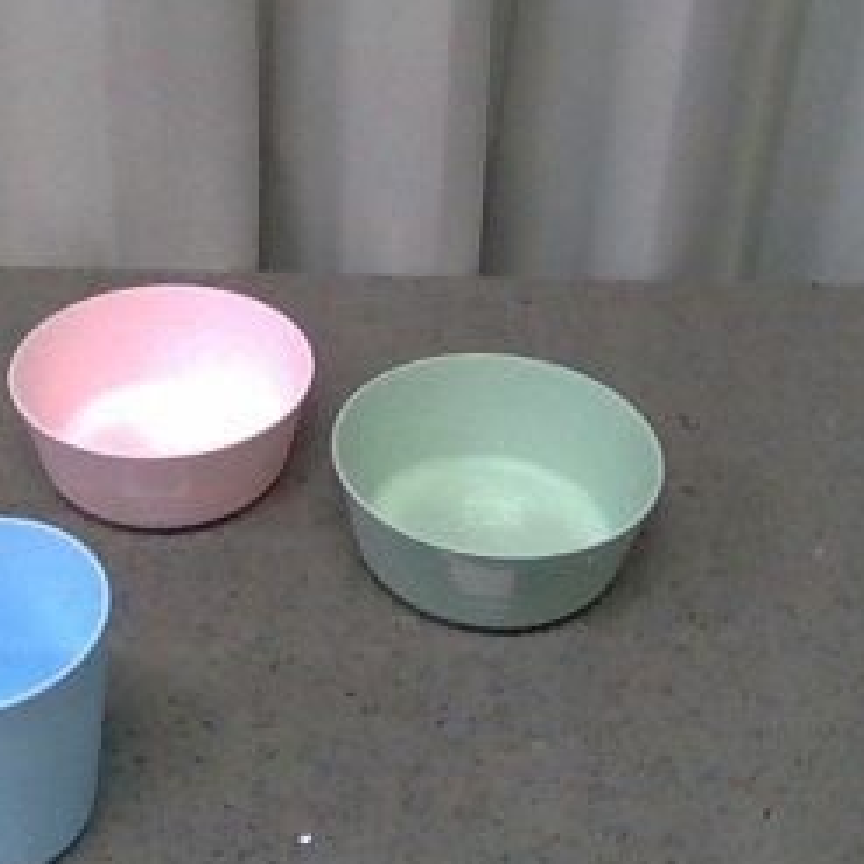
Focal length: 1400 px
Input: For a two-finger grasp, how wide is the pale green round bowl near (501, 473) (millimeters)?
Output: About 114 mm.
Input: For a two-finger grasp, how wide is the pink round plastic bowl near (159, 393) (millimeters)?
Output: About 112 mm.
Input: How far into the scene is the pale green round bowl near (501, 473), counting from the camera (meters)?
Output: 0.552 m or so.
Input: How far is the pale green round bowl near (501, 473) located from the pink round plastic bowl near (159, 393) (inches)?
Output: Close to 6.0 in.
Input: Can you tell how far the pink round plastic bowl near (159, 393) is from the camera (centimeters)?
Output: It's about 60.3 cm away.
